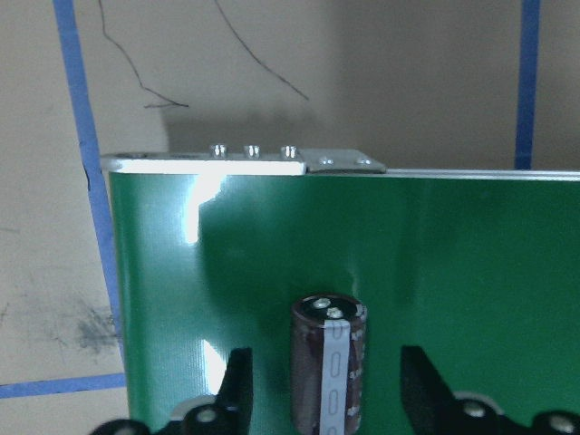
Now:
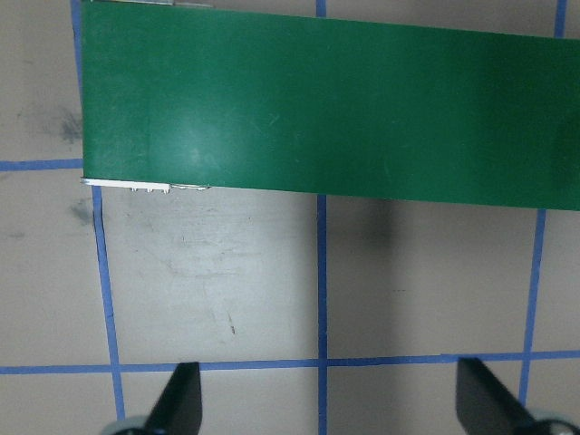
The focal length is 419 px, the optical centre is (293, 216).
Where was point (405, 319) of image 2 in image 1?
out of view
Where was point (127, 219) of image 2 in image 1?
out of view
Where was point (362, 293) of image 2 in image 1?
out of view
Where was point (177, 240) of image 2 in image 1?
out of view
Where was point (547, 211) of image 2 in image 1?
out of view
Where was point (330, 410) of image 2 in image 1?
out of view
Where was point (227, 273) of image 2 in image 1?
out of view
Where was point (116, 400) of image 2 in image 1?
out of view
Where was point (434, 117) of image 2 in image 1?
out of view
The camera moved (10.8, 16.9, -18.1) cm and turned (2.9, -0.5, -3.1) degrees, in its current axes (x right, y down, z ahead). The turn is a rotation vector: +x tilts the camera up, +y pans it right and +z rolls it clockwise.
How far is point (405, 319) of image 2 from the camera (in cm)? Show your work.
Same point in image 1: out of view, so can't triangulate
Depth by eye ≈ 48.3 cm
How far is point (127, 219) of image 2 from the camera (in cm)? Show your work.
Same point in image 1: out of view, so can't triangulate
Depth by eye ≈ 45.6 cm
